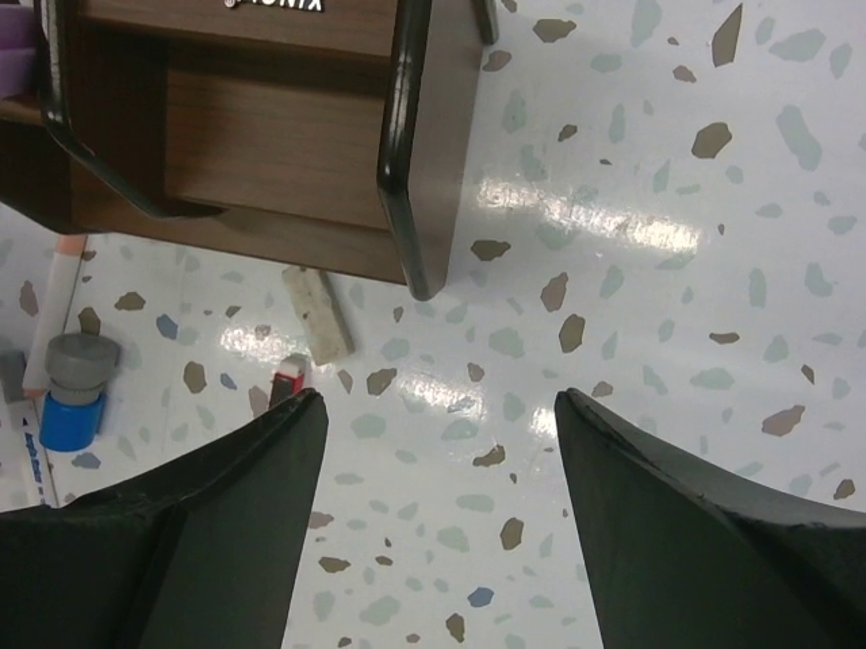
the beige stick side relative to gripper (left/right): left
